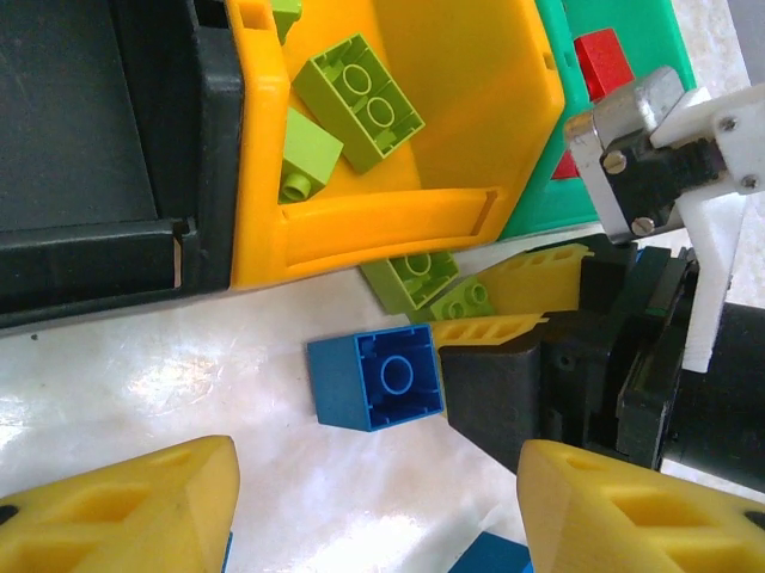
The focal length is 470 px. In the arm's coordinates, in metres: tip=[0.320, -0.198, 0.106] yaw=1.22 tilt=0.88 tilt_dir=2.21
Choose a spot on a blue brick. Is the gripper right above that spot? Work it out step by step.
Blue brick: at (377, 380)
Where the gripper would land: (237, 437)
Offset right in the picture ≈ 0.037 m
Offset up in the picture ≈ 0.020 m
Picture right, in the arm's axes = (cos(yaw), sin(yaw)) = (cos(1.22), sin(1.22)) = (0.344, 0.939)
Picture up, in the arm's axes = (-sin(yaw), cos(yaw)) = (-0.939, 0.344)
Move = offset right × picture right + offset up × picture up = 0.037 × (0.344, 0.939) + 0.020 × (-0.939, 0.344) = (-0.006, 0.042) m
Goal = tip + move = (0.320, -0.198) + (-0.006, 0.042) = (0.314, -0.156) m
Distance to move = √((-0.006)² + 0.042²) = 0.042 m
Lined up (within 0.02 m)? 0.042 ≥ 0.02, so no
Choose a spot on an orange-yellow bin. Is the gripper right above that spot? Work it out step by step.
Orange-yellow bin: at (383, 227)
Where the gripper would land: (237, 437)
Offset right in the picture ≈ 0.033 m
Offset up in the picture ≈ 0.073 m
Picture right, in the arm's axes = (cos(yaw), sin(yaw)) = (cos(1.22), sin(1.22)) = (0.344, 0.939)
Picture up, in the arm's axes = (-sin(yaw), cos(yaw)) = (-0.939, 0.344)
Move = offset right × picture right + offset up × picture up = 0.033 × (0.344, 0.939) + 0.073 × (-0.939, 0.344) = (-0.057, 0.056) m
Goal = tip + move = (0.320, -0.198) + (-0.057, 0.056) = (0.263, -0.142) m
Distance to move = √((-0.057)² + 0.056²) = 0.080 m
Lined up (within 0.02 m)? 0.080 ≥ 0.02, so no
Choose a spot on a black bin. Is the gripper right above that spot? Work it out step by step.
Black bin: at (73, 121)
Where the gripper would land: (237, 437)
Offset right in the picture ≈ -0.065 m
Offset up in the picture ≈ 0.102 m
Picture right, in the arm's axes = (cos(yaw), sin(yaw)) = (cos(1.22), sin(1.22)) = (0.344, 0.939)
Picture up, in the arm's axes = (-sin(yaw), cos(yaw)) = (-0.939, 0.344)
Move = offset right × picture right + offset up × picture up = -0.065 × (0.344, 0.939) + 0.102 × (-0.939, 0.344) = (-0.118, -0.026) m
Goal = tip + move = (0.320, -0.198) + (-0.118, -0.026) = (0.202, -0.224) m
Distance to move = √((-0.118)² + (-0.026)²) = 0.121 m
Lined up (within 0.02 m)? 0.121 ≥ 0.02, so no
